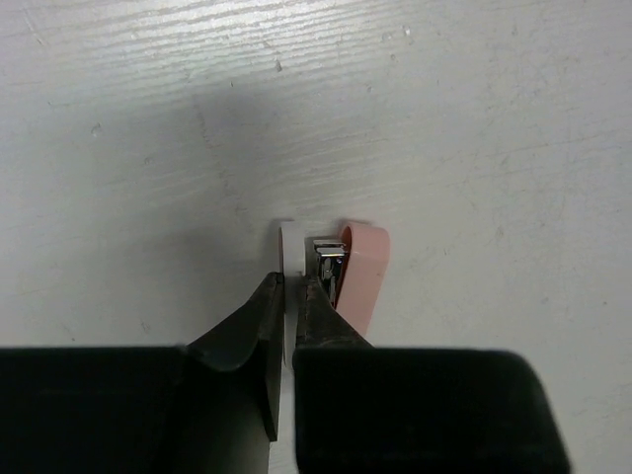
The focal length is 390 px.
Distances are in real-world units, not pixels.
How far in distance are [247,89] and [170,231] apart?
62 millimetres

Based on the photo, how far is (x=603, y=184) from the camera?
0.186 m

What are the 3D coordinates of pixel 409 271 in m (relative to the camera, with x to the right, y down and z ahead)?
(0.047, 0.014, 0.182)

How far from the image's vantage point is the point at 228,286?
0.548ft

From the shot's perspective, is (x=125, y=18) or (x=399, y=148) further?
(x=399, y=148)

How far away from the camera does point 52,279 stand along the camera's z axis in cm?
15.1

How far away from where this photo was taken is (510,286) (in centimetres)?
19.8

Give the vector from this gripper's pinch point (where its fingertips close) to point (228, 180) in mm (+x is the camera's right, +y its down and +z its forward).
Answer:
(-26, -40, 1)

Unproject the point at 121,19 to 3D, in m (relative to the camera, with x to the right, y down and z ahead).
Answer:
(-0.061, -0.072, 0.124)

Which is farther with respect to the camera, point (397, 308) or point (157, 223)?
point (397, 308)

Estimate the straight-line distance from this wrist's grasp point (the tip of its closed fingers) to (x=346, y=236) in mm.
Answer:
28

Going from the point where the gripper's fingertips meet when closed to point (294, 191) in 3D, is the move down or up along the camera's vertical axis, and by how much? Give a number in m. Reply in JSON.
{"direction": "up", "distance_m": 0.037}

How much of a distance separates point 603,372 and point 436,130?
199 mm

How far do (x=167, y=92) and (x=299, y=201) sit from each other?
6.3cm

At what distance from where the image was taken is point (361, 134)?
6.06 inches

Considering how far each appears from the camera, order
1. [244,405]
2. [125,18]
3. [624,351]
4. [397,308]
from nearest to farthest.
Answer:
[244,405], [125,18], [397,308], [624,351]

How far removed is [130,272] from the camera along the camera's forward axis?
0.156 metres

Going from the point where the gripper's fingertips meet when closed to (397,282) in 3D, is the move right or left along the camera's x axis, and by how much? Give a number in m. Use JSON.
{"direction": "right", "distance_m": 0.047}

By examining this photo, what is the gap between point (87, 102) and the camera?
0.131 meters

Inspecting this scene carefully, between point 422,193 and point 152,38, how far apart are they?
119 millimetres

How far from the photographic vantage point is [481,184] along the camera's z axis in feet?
0.567

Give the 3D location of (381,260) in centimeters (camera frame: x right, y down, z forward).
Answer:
(2.8, 0.7, 14.6)

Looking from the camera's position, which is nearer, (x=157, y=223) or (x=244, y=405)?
(x=244, y=405)

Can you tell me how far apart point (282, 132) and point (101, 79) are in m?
0.064

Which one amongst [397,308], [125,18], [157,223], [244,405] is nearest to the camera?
[244,405]

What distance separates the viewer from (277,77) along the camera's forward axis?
0.140m

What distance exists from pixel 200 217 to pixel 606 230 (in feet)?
0.659
